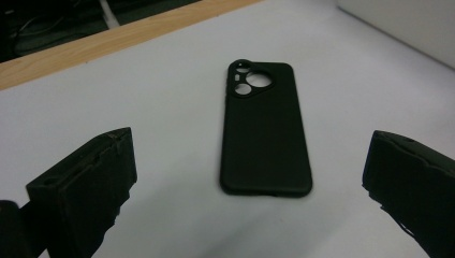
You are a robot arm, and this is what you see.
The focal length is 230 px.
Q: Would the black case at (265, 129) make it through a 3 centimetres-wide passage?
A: no
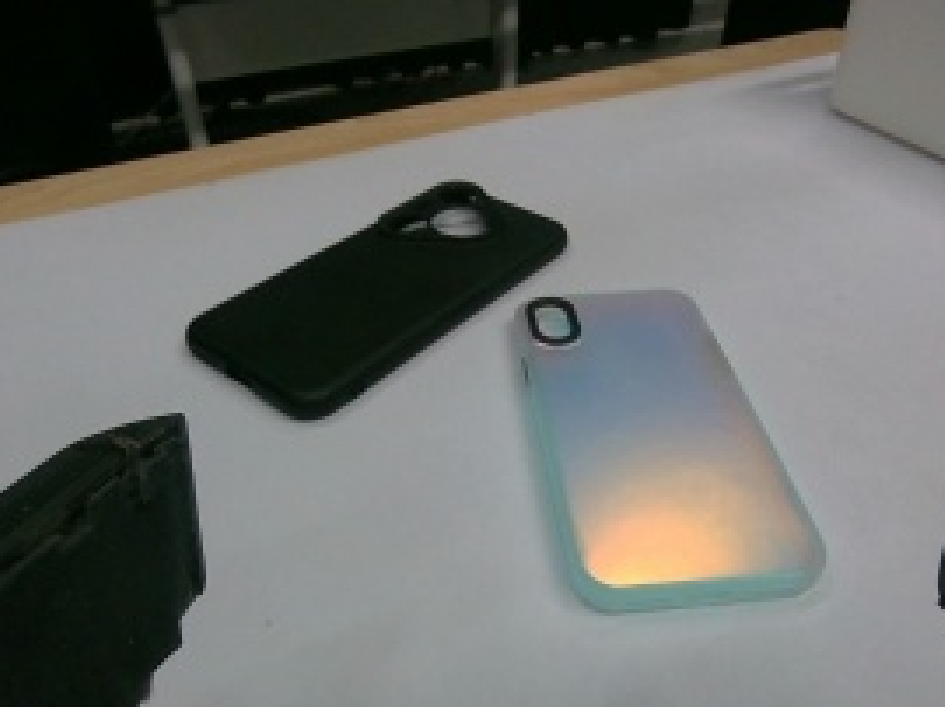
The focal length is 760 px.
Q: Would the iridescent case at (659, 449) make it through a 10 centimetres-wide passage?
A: yes
